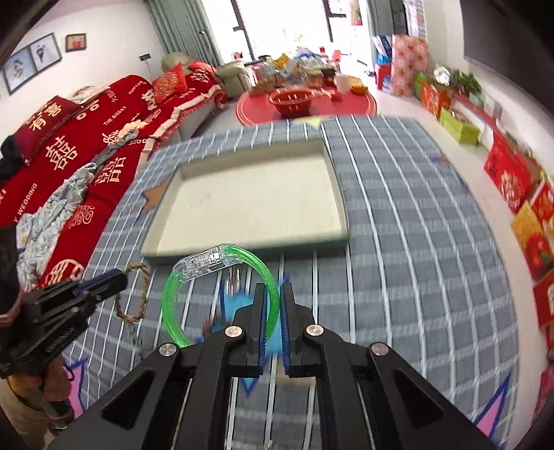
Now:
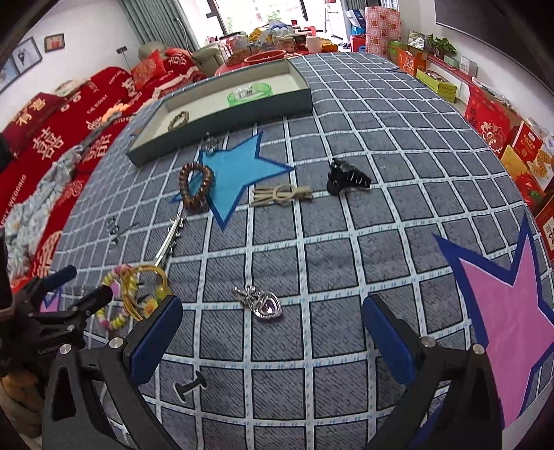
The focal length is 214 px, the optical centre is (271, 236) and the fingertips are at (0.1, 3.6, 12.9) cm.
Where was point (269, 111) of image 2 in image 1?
[300, 250]
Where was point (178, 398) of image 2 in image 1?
out of view
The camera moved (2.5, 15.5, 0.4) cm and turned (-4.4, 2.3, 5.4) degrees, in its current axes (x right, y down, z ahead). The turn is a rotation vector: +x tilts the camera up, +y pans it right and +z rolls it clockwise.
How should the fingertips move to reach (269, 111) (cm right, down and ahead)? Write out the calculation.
Match in image 1: (300, 250)
Lens distortion: too large to triangulate
Depth by eye ≈ 24.1 cm
Right of the camera ≈ -0.2 cm
Down from the camera ≈ -16.1 cm
Offset = (right, down, depth) - fingertips = (-0.2, -16.1, 24.1) - (0.1, 3.6, 12.9) = (-0.3, -19.7, 11.2) cm
Between the fingers? no
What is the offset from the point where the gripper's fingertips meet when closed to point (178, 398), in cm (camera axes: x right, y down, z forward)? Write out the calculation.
Match in image 1: out of view, so can't triangulate
Depth by eye ≈ 11.4 cm
Right of the camera ≈ -6.9 cm
Down from the camera ≈ 12.1 cm
Offset = (right, down, depth) - fingertips = (-6.9, 12.1, 11.4) - (0.1, 3.6, 12.9) = (-7.0, 8.5, -1.5) cm
Between the fingers? no
